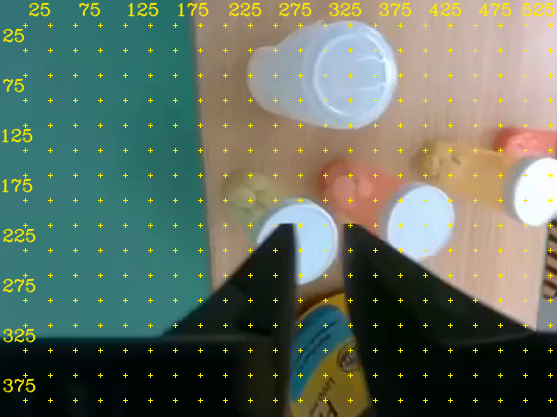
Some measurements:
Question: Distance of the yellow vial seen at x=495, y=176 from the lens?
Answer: 17 centimetres

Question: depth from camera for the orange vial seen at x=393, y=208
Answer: 14 centimetres

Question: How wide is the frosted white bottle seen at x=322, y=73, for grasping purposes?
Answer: 3 centimetres

